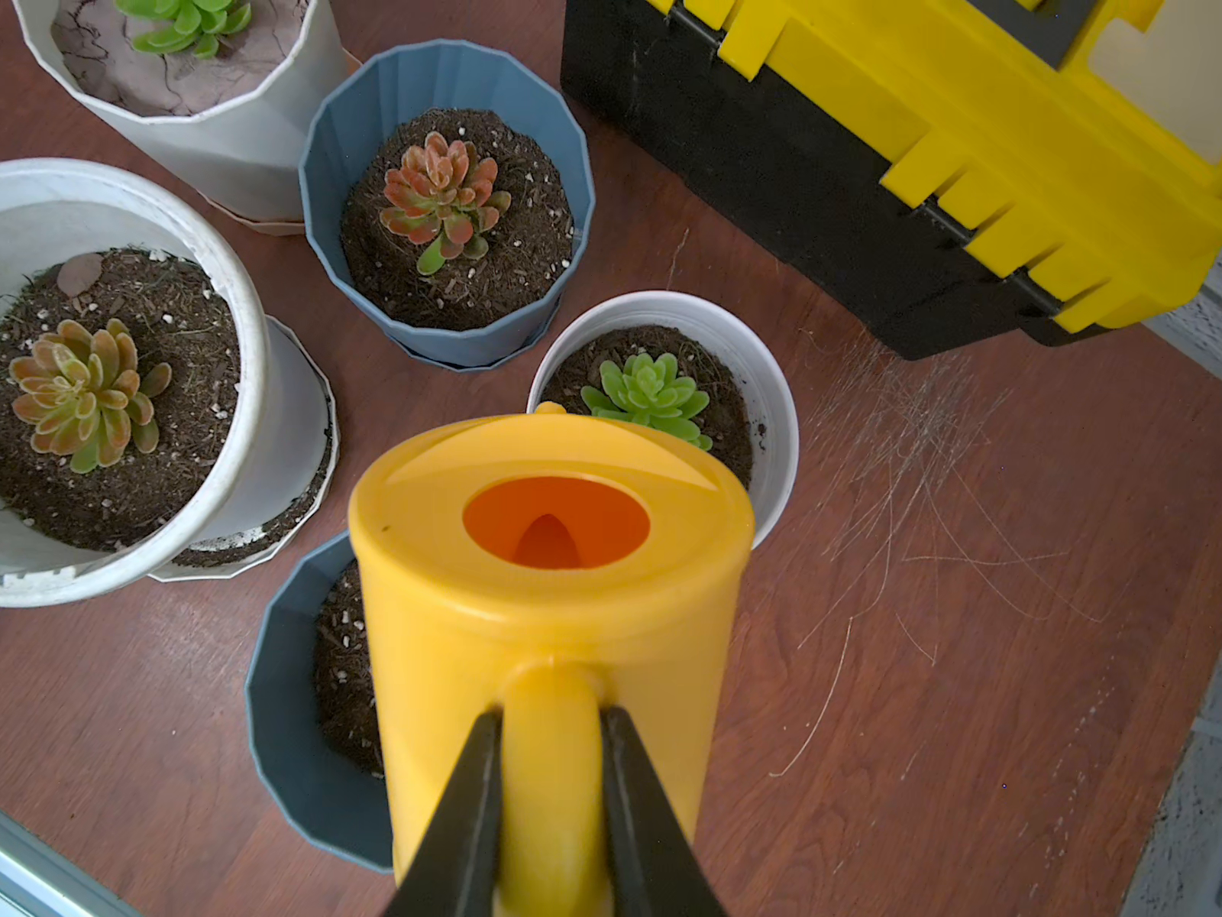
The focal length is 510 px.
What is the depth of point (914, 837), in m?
0.350
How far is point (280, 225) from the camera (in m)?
0.341
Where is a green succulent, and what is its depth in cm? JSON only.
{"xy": [648, 396], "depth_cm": 25.3}
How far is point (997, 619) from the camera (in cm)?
36.7
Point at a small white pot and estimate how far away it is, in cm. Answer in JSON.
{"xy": [652, 307], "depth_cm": 26.1}
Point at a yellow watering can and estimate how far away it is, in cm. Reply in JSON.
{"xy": [541, 594], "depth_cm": 7.5}
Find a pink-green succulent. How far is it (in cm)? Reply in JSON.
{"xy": [87, 396], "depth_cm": 22.8}
